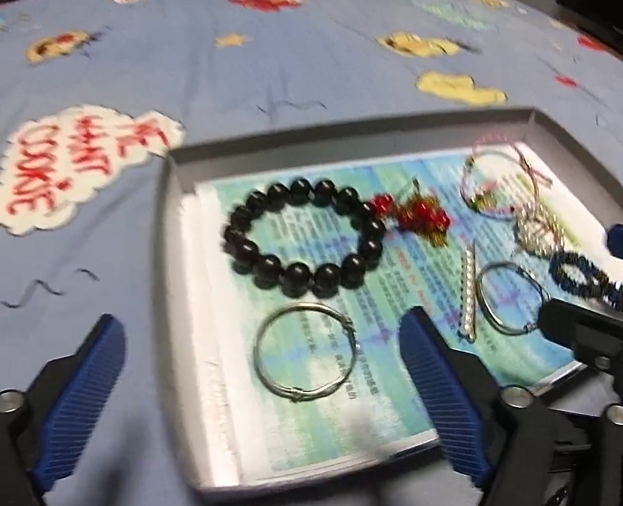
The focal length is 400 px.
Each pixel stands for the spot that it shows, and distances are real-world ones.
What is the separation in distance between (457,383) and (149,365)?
134mm

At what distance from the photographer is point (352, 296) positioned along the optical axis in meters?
0.203

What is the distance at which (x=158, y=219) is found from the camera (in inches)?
7.50

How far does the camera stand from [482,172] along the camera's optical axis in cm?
27.6

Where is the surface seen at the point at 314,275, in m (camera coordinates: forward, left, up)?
(0.202, -0.002, -0.011)

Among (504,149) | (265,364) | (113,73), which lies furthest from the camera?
(113,73)

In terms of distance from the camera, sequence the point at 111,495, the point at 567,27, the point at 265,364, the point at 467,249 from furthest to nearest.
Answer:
the point at 567,27
the point at 467,249
the point at 265,364
the point at 111,495

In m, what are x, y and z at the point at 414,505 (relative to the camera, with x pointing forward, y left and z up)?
(0.134, -0.043, -0.100)

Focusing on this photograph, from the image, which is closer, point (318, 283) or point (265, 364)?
point (265, 364)

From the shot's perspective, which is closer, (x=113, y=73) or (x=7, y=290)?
(x=7, y=290)

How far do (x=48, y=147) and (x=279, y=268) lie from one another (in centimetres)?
21.6

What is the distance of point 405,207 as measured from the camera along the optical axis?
240mm

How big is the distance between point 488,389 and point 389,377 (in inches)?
3.72

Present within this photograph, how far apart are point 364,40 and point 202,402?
462 millimetres

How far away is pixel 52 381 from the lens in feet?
0.244

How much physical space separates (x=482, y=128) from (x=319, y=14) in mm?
386

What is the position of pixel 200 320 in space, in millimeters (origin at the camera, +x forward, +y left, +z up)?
(186, 52, -33)

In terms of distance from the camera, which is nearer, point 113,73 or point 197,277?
point 197,277

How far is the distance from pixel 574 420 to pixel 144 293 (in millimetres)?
187

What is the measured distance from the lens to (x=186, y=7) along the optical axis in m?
0.540

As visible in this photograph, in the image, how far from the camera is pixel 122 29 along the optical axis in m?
0.457

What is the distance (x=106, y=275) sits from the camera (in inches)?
7.62

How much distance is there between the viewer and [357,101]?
1.109 ft
